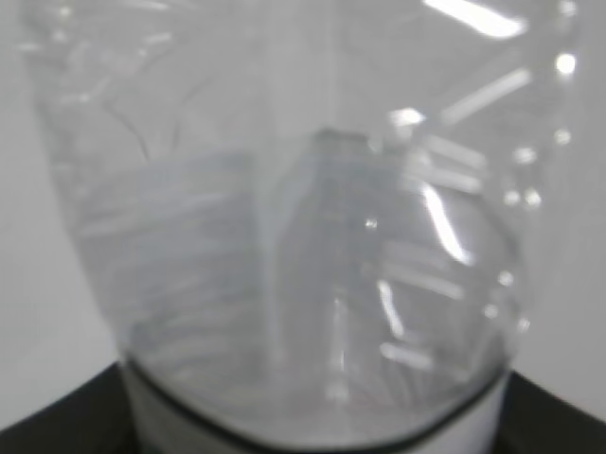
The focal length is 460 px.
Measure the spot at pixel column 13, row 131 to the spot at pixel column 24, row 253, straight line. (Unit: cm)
About 7.5 cm.
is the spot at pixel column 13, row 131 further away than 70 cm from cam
No.
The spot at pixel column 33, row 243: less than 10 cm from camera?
No.
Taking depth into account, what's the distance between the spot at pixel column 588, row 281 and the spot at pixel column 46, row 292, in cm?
About 37.0 cm.
